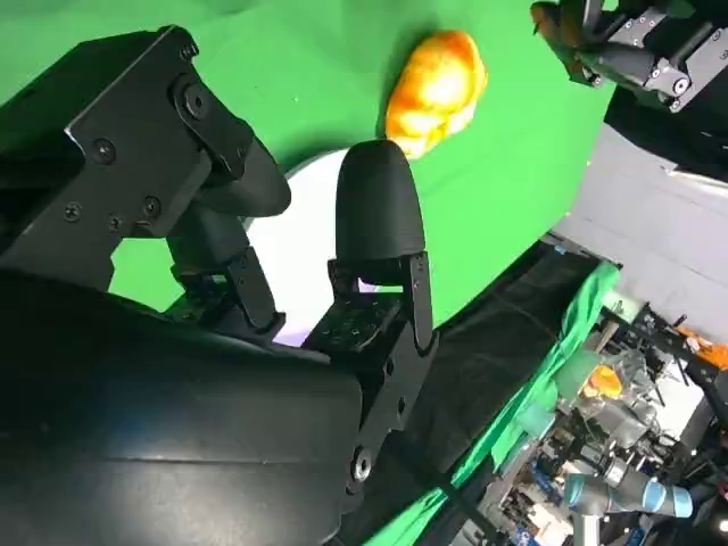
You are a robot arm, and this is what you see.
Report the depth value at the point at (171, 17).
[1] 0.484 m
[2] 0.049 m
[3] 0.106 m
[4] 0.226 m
[4] 0.226 m
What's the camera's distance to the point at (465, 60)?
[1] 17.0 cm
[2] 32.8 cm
[2] 32.8 cm
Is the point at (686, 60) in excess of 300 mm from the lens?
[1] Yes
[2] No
[2] No
